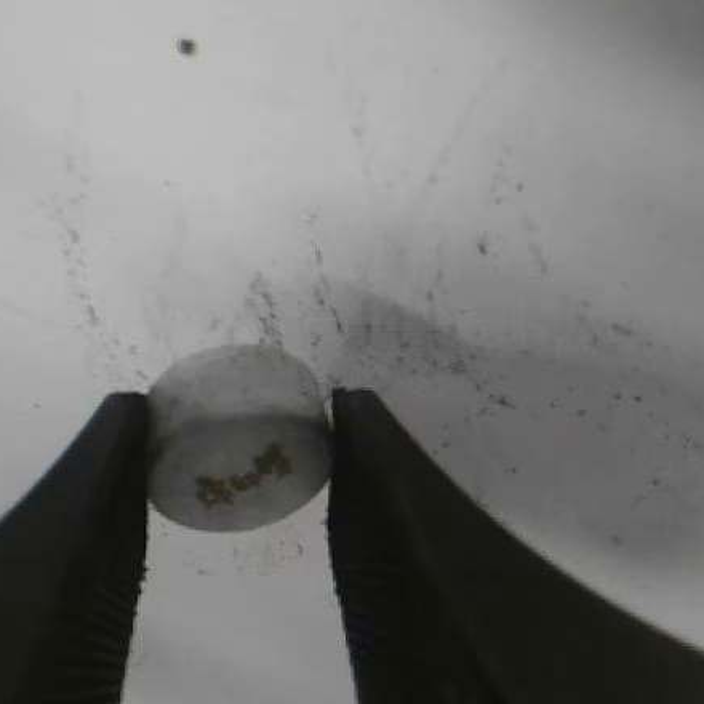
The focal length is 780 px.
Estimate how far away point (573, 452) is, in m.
0.14
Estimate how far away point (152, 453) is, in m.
0.11
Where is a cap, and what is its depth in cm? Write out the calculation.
Pixel: (239, 437)
Edge pixels: (240, 344), (240, 532)
Size in the image = 532 - 344 = 188 px
Real size ≈ 2.8 cm
Distance from the camera = focal length * real size / size in the image = 780 * 2.8 / 188 = 11.6 cm
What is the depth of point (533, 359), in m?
0.13
